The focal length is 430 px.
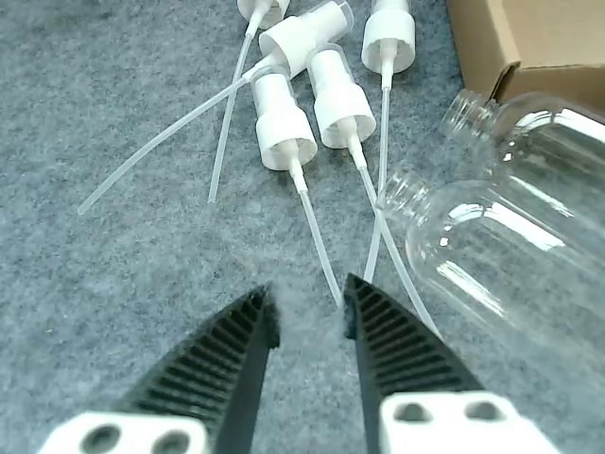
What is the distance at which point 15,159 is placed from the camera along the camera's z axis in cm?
19.3

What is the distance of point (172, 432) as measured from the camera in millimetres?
71

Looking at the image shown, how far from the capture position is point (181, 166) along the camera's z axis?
183 millimetres

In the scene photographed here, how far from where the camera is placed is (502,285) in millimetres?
153

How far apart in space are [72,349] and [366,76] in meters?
0.163

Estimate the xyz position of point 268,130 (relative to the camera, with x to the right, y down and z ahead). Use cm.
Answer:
(-1.3, -3.7, 16.6)

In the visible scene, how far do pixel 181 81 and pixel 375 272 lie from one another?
123 millimetres

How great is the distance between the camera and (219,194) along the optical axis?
0.580 ft

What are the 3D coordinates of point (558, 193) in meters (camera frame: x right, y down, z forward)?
(0.097, -0.012, 0.161)

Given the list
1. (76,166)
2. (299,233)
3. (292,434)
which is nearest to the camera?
(292,434)

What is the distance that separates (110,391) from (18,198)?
3.74 inches

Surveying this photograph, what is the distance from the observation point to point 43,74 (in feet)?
0.676

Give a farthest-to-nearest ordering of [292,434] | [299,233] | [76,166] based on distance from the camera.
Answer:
[76,166] > [299,233] > [292,434]

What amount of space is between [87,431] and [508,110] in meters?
0.158

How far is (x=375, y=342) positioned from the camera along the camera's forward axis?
3.82 inches

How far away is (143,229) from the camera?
175mm

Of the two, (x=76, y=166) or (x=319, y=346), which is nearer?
(x=319, y=346)

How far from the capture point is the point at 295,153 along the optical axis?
0.553 ft

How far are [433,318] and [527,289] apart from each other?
0.112 feet

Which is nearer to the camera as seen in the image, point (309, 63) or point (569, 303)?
point (569, 303)

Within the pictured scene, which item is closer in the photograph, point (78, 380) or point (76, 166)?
point (78, 380)

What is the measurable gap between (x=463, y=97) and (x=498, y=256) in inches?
2.60

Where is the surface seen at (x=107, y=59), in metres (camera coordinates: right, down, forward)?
(-0.093, -0.079, 0.205)
